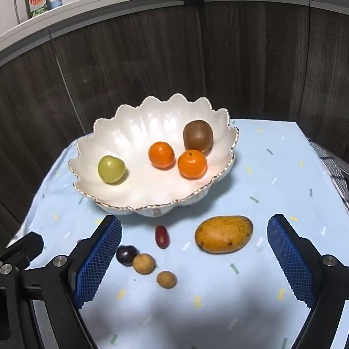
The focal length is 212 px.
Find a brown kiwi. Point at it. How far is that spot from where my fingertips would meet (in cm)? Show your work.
Where the fingertips would meet: pixel (196, 216), depth ≈ 12.9 cm
Brown kiwi: pixel (198, 136), depth ≈ 35.2 cm
Forward = object depth - fingertip depth = 35.2 - 12.9 = 22.3 cm
Right of the fingertips ≈ 0.5 cm
Down from the fingertips ≈ -7.4 cm
Distance = √(forward² + right² + down²) = √(22.3² + 0.5² + (-7.4)²) = 23.5 cm
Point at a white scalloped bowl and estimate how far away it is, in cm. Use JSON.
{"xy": [88, 159], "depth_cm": 35.1}
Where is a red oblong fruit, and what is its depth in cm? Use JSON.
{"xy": [162, 235], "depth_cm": 26.4}
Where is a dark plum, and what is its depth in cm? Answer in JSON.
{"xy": [126, 254], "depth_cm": 24.0}
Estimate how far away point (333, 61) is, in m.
0.311
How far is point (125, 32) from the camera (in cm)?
48.3
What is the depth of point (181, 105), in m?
0.430
